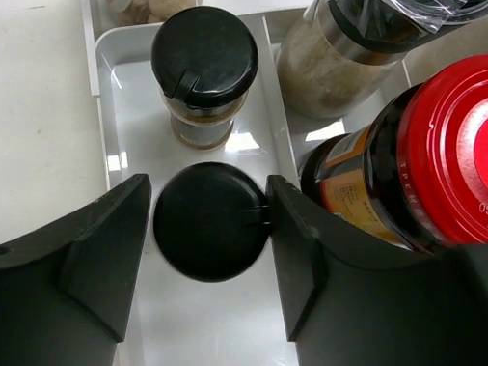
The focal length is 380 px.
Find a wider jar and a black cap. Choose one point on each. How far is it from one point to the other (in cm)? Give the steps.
Wider jar: at (436, 175), depth ≈ 10.6 cm
Black cap: at (204, 49), depth ≈ 14.1 cm
Gap in the image plane ≈ 8.0 cm
Depth gap = 14.1 - 10.6 = 3.5 cm
Total distance = √(gap in the image plane² + depth gap²) = √(8.0² + 3.5²) = 8.7 cm
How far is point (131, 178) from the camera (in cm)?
13.7
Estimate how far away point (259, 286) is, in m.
0.228
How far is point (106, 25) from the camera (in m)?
0.254
